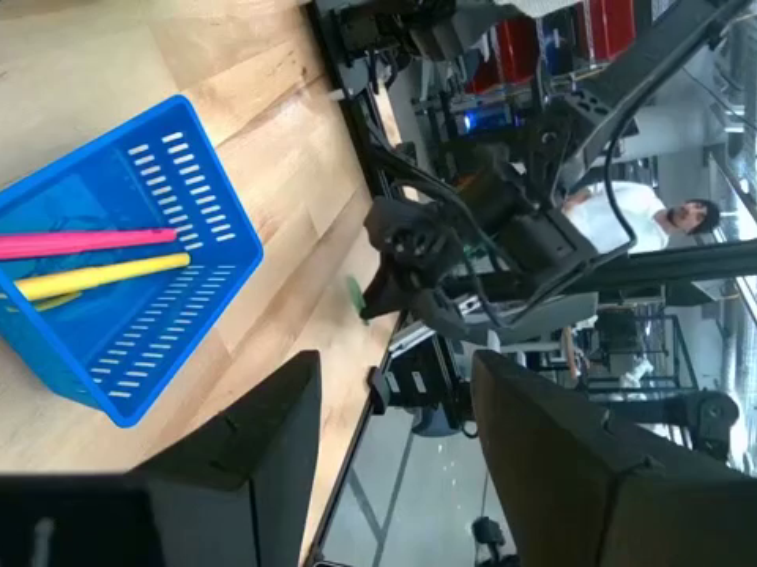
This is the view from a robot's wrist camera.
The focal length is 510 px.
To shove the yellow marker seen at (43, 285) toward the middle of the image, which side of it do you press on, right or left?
left
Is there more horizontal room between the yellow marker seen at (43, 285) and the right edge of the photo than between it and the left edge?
yes
